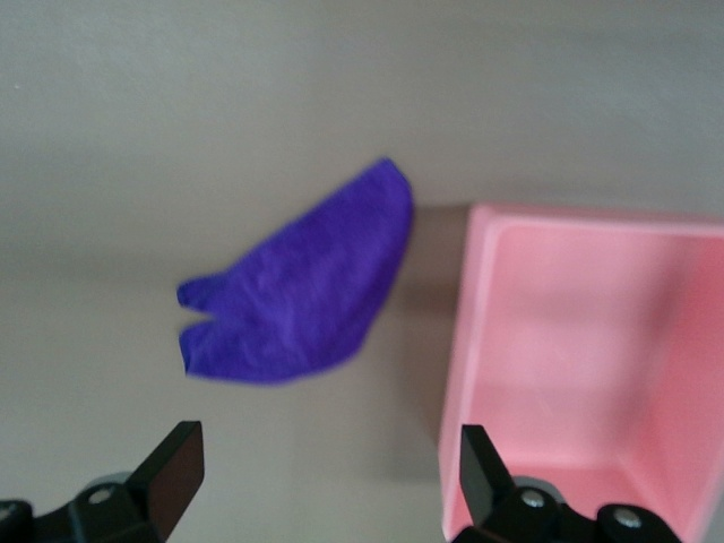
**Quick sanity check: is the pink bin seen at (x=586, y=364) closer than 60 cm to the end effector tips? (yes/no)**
yes

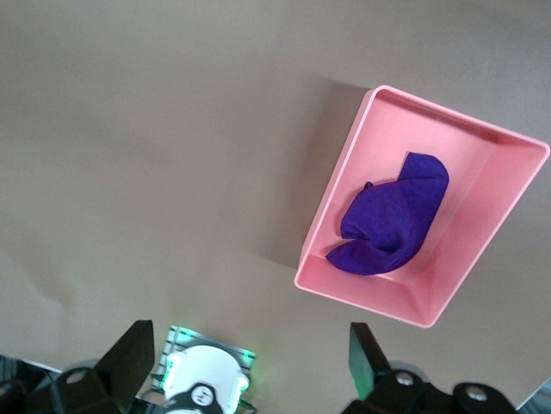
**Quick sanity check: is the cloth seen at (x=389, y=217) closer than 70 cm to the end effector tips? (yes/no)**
yes

